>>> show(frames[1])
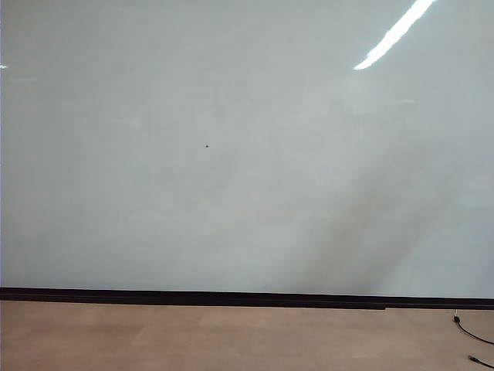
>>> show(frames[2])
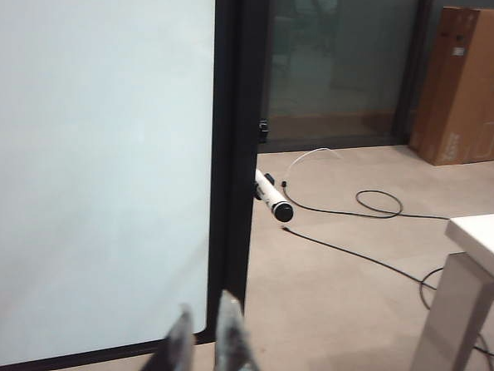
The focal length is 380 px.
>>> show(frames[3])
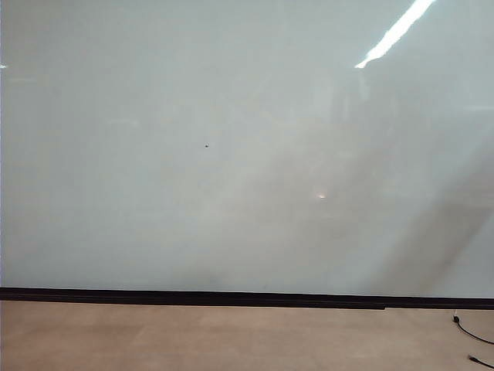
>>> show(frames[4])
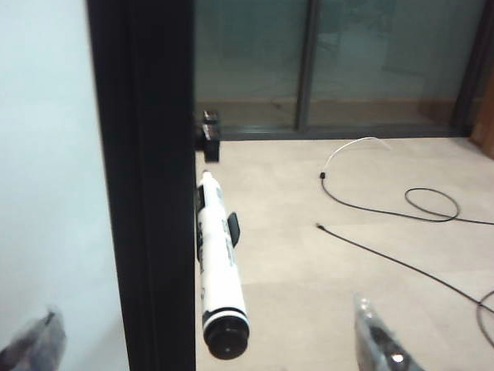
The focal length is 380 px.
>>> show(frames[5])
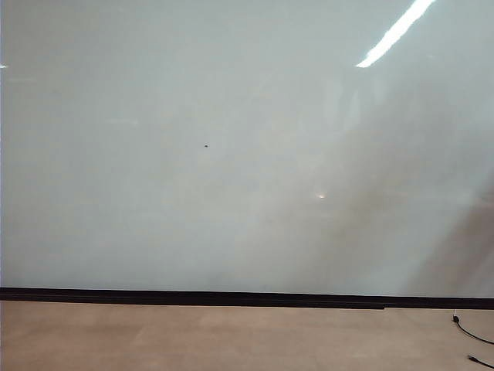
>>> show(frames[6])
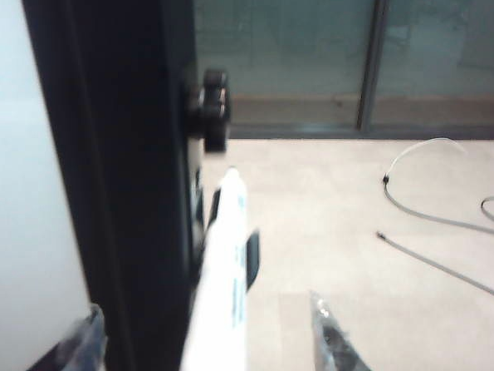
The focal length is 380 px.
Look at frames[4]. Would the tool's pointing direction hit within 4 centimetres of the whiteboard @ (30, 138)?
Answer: nope
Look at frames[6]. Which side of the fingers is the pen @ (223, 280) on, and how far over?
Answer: Should be 0.3 centimetres to the right.
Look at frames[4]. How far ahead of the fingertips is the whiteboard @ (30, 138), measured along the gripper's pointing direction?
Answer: 6.6 centimetres.
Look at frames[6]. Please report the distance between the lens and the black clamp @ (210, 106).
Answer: About 9.2 centimetres.
